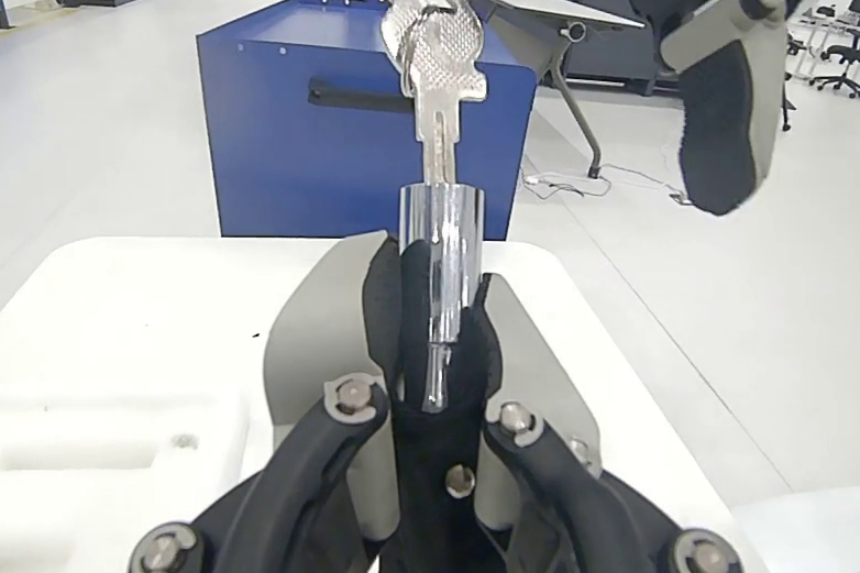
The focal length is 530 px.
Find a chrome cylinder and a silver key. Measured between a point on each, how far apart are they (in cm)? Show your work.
Chrome cylinder: at (440, 217), depth ~ 11.5 cm
Silver key: at (430, 32), depth ~ 13.4 cm
Gap across the image ~ 5.0 cm
Depth gap = 13.4 - 11.5 = 1.9 cm
Distance = sqrt(gap across the image**2 + depth gap**2) = sqrt(5.0**2 + 1.9**2) = 5.3 cm
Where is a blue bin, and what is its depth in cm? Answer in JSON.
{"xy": [313, 149], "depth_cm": 66.8}
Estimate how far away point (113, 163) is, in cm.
220.2
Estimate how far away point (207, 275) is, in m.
0.57
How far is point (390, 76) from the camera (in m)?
0.63
